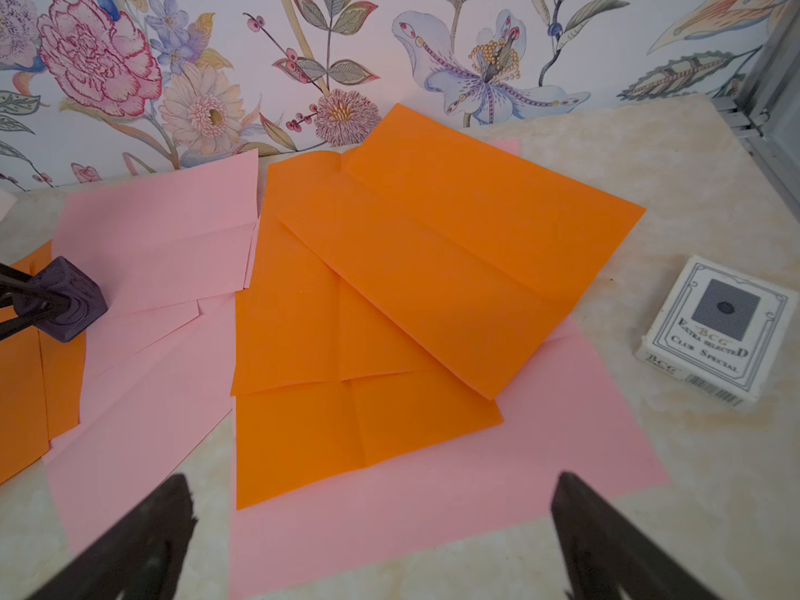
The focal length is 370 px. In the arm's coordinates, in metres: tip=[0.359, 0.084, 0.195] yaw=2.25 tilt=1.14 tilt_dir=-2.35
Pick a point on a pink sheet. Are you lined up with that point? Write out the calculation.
Pink sheet: pixel (426, 499)
Going straight down, the gripper lands at: (434, 561)
Error right in the image ≈ -0.001 m
Error up in the image ≈ 0.033 m
Image right, in the arm's axes = (cos(yaw), sin(yaw)) = (cos(2.25), sin(2.25)) = (-0.628, 0.778)
Image up, in the arm's axes = (-sin(yaw), cos(yaw)) = (-0.778, -0.628)
Move = error right × image right + error up × image up = -0.001 × (-0.628, 0.778) + 0.033 × (-0.778, -0.628) = (-0.025, -0.022) m
Target = tip + move = (0.359, 0.084) + (-0.025, -0.022) = (0.334, 0.062) m
Length of the move = √((-0.025)² + (-0.022)²) = 0.033 m
Lined up (within 0.02 m)? 0.033 ≥ 0.02, so no
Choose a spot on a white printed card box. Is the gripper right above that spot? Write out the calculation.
White printed card box: pixel (718, 328)
Going straight down, the gripper lands at: (434, 561)
Error right in the image ≈ 0.212 m
Error up in the image ≈ 0.124 m
Image right, in the arm's axes = (cos(yaw), sin(yaw)) = (cos(2.25), sin(2.25)) = (-0.628, 0.778)
Image up, in the arm's axes = (-sin(yaw), cos(yaw)) = (-0.778, -0.628)
Move = error right × image right + error up × image up = 0.212 × (-0.628, 0.778) + 0.124 × (-0.778, -0.628) = (-0.230, 0.087) m
Target = tip + move = (0.359, 0.084) + (-0.230, 0.087) = (0.129, 0.171) m
Length of the move = √((-0.230)² + 0.087²) = 0.246 m
Lined up (within 0.02 m)? 0.246 ≥ 0.02, so no
